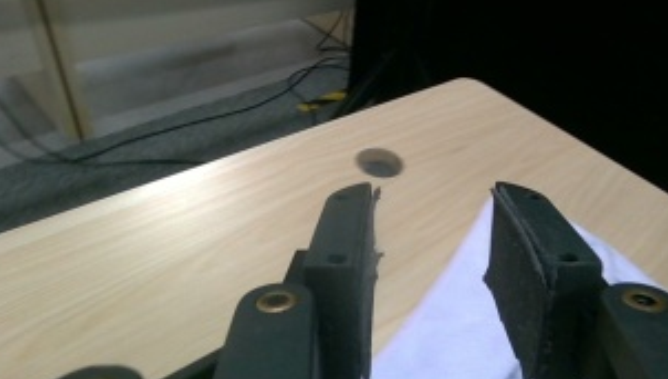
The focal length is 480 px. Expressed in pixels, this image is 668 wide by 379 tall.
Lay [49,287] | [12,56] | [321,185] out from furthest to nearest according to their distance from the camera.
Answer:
[12,56] → [321,185] → [49,287]

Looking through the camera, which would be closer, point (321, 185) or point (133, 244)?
point (133, 244)

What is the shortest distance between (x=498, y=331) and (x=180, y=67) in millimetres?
1735

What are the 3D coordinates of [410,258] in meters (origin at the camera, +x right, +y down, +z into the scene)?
(0.065, 0.058, 0.400)

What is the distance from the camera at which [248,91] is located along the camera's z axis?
180.6 cm

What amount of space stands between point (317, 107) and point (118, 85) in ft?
2.197

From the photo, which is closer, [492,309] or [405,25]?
[492,309]

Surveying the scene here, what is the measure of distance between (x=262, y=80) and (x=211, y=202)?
150.5 centimetres

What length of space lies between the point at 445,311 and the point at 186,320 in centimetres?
18.7

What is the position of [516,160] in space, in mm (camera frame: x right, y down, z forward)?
(205, -32, 521)

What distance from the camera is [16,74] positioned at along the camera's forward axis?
49.17 inches

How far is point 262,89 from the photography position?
182.4cm

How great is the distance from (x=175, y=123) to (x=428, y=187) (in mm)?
1289

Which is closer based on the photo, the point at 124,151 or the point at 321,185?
the point at 321,185

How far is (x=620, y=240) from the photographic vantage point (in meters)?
0.437

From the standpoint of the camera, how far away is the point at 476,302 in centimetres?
37.0

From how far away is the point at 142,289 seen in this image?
357 millimetres

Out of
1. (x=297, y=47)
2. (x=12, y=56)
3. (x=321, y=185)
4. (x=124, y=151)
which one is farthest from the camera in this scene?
(x=297, y=47)

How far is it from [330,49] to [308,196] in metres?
1.777

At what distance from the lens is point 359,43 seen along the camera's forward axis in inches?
57.56

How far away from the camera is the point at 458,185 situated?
18.82 inches

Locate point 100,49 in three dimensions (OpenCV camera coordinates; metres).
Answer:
(-0.625, -0.377, 1.372)

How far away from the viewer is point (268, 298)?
7.1 centimetres
